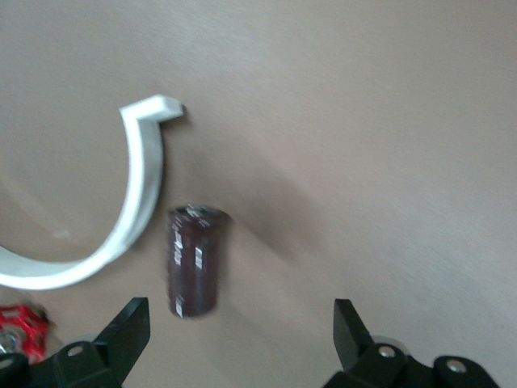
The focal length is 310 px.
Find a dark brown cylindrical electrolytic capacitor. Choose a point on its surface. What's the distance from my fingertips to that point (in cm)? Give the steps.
Where the fingertips would meet: pixel (241, 315), depth ≈ 16.4 cm
Dark brown cylindrical electrolytic capacitor: pixel (195, 225), depth ≈ 16.8 cm
Ahead = object depth - fingertip depth = 16.8 - 16.4 = 0.4 cm
Right of the fingertips ≈ -2.5 cm
Down from the fingertips ≈ -4.7 cm
Distance = √(ahead² + right² + down²) = √(0.4² + (-2.5)² + (-4.7)²) = 5.3 cm
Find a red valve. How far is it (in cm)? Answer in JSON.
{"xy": [24, 327], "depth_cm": 20.8}
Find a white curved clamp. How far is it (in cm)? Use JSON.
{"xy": [20, 272], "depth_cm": 19.9}
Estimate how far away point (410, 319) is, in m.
0.195
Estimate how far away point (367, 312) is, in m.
0.197
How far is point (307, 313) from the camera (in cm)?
20.2
